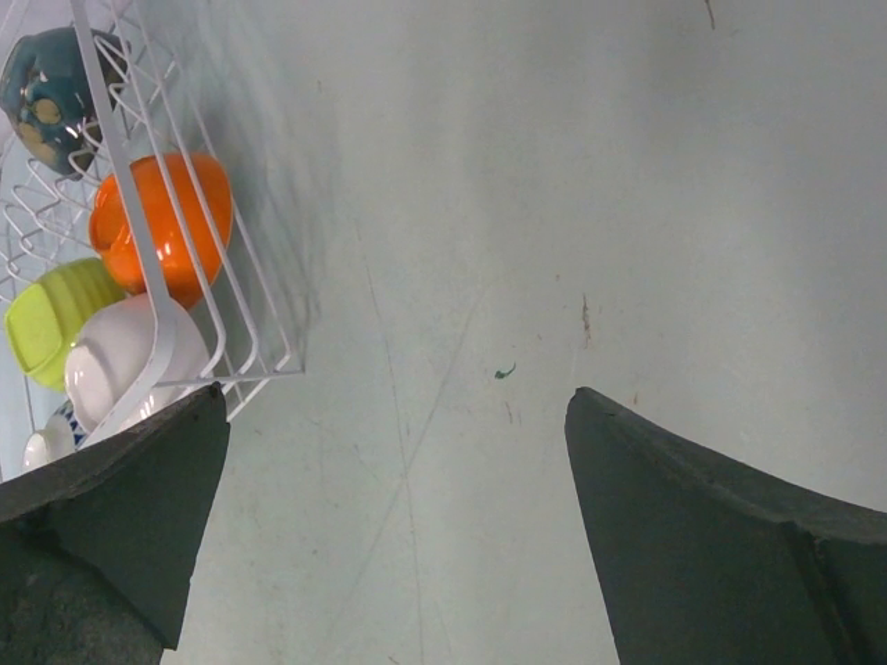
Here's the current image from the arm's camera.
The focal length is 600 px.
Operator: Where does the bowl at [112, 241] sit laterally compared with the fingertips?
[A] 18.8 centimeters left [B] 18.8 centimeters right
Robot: [A] 18.8 centimeters left
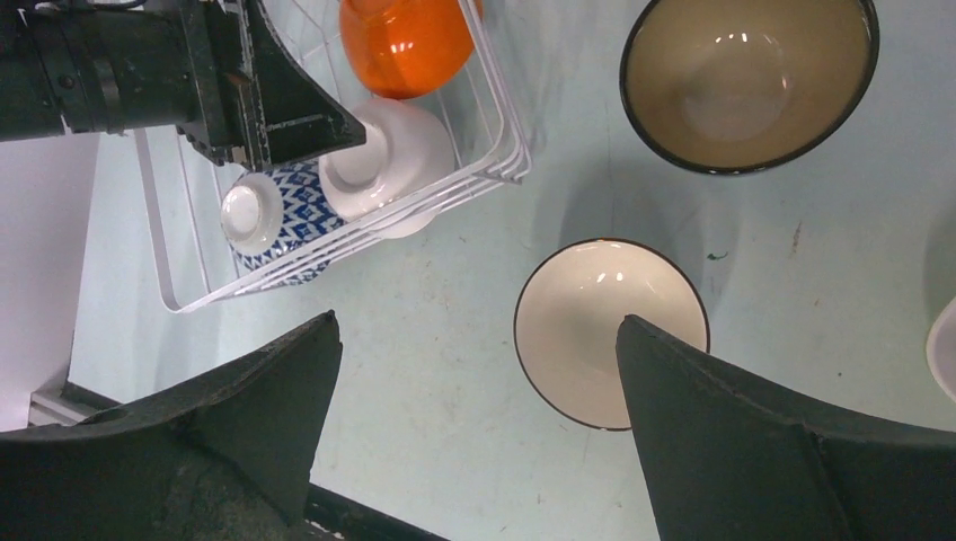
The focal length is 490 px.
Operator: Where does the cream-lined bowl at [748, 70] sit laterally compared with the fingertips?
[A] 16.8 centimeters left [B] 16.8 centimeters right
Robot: [B] 16.8 centimeters right
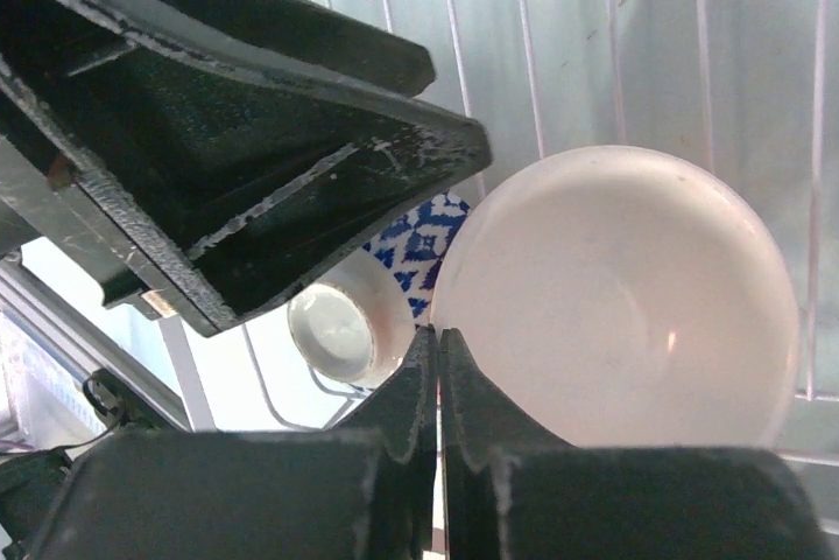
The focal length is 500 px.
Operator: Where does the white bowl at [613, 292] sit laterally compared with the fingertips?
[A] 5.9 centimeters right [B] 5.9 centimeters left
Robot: [A] 5.9 centimeters right
